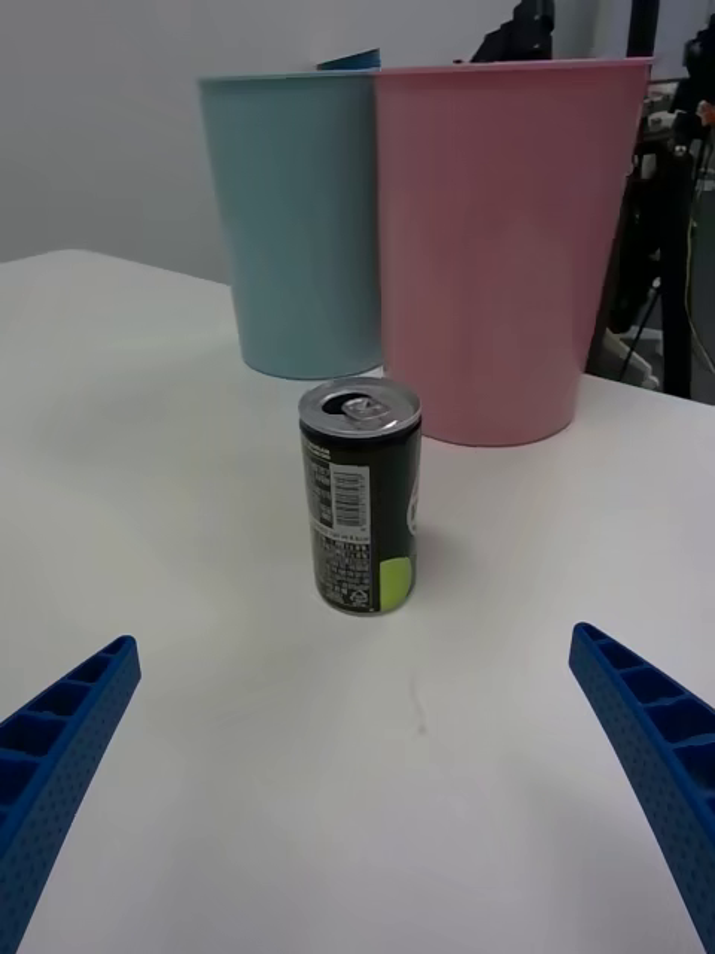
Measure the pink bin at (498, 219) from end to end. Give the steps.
Actual size: about 21.9 cm
Edge pixels: (512, 64), (522, 441)
Size in the image = sqrt((522 - 512)^2 + (441 - 64)^2) = 377 px
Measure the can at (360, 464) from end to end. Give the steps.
Actual size: about 11.1 cm
Edge pixels: (360, 377), (360, 613)
Size in the image = 613 - 377 = 236 px
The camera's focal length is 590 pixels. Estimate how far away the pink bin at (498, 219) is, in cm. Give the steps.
Depth = focal length * actual size / size in the image = 590 * 21.9 / 377 = 34.3 cm
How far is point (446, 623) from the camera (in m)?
0.280
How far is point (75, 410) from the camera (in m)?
0.475
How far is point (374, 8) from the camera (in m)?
1.926
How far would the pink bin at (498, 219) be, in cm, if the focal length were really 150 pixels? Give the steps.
Depth = focal length * actual size / size in the image = 150 * 21.9 / 377 = 8.7 cm
